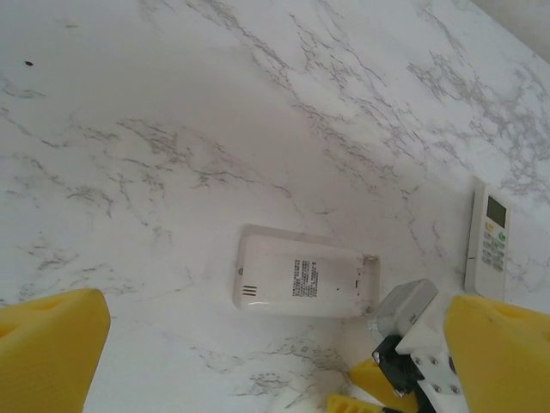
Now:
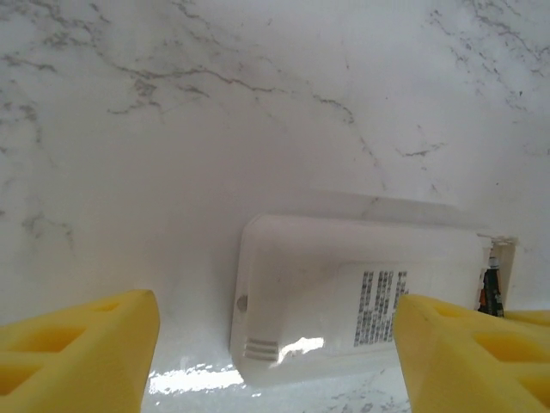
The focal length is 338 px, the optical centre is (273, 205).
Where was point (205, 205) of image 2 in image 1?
[225, 228]
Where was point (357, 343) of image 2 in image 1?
[294, 294]
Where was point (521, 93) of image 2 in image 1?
[375, 187]
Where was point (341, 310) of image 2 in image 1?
[286, 277]
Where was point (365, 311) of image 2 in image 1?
[297, 279]
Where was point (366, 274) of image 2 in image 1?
[296, 260]
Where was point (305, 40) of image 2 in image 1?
[268, 161]
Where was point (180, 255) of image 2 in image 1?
[213, 250]
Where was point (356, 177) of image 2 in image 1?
[293, 222]
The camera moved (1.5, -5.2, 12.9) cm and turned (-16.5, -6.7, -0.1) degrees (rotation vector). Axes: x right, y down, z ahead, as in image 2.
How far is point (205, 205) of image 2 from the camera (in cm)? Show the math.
In image 1: (225, 228)
Lens distortion: small
Corrected for the turn = (225, 228) rotated by (16.5, 6.7, 0.1) degrees = (265, 129)
Parallax in y = 129 − 205 = -76 px
Pixels from centre = 129 − 205 = -76 px
Depth = (focal length × move down − pixels from centre × move ahead) / parallax = (338 × (-5.2) − (-76) × 12.9) / (-76) = (-1757.6 − (-980.4)) / (-76) = -777.2 / (-76) = 10.2 cm
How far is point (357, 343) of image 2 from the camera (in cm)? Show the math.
In image 1: (294, 294)
Lens distortion: small
Corrected for the turn = (294, 294) rotated by (16.5, 6.7, 0.1) degrees = (333, 195)
Parallax in y = 195 − 343 = -148 px
Pixels from centre = 195 − 205 = -10 px
Depth = (focal length × move down − pixels from centre × move ahead) / parallax = (338 × (-5.2) − (-10) × 12.9) / (-148) = (-1757.6 − (-129)) / (-148) = -1628.6 / (-148) = 11.0 cm
